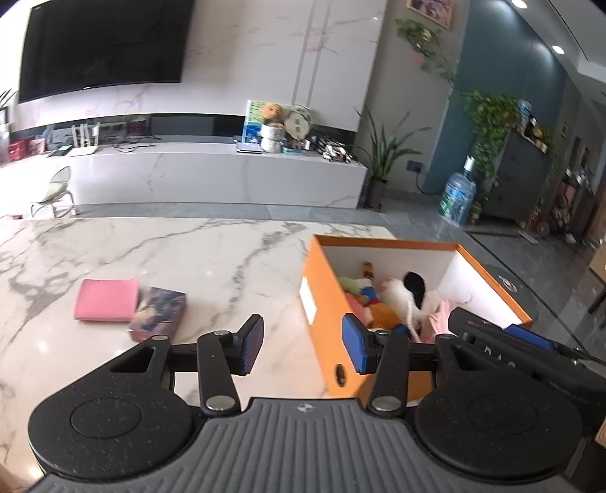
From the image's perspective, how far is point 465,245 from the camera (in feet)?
5.914

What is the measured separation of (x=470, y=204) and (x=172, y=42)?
239.7 centimetres

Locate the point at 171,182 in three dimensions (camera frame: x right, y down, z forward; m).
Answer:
(-0.746, -0.397, 1.419)

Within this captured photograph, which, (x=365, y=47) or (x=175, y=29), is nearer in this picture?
(x=175, y=29)

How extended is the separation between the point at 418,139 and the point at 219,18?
169.5 cm

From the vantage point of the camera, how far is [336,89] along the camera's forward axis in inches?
63.56

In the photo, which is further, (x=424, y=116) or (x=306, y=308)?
(x=424, y=116)

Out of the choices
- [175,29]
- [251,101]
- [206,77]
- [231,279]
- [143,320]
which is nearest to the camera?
[143,320]

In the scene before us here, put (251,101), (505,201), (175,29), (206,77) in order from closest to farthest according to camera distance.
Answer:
(175,29), (206,77), (251,101), (505,201)

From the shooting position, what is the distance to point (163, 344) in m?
0.089

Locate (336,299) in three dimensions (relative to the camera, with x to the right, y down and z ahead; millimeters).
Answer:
(35, 50, 302)

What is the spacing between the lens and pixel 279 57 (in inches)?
55.29

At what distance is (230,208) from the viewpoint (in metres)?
1.554

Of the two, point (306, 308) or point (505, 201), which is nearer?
point (306, 308)

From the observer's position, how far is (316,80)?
1549 mm

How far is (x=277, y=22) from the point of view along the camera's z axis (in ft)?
4.149

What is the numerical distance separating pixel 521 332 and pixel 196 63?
1.802m

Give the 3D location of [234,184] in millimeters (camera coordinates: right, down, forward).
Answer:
(-401, -392, 1546)

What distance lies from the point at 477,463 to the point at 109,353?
0.378m

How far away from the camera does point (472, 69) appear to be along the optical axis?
1696mm

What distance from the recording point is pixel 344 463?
0.042 m

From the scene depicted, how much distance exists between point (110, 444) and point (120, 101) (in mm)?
1878

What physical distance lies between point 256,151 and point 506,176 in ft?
7.187
